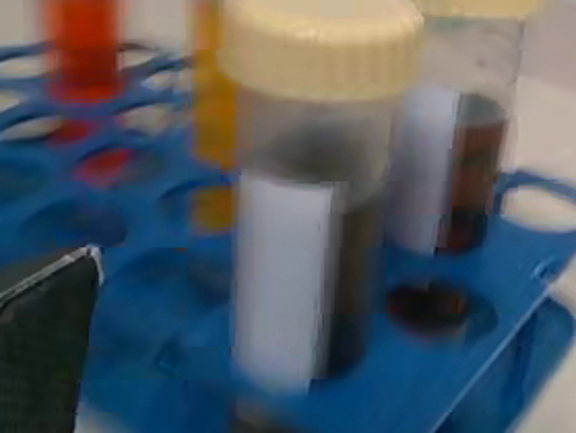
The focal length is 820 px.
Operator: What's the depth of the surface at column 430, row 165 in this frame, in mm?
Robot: 202
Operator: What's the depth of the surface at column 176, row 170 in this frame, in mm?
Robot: 241
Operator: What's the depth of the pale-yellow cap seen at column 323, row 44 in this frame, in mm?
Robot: 126
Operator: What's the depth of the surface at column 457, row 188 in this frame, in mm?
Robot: 203
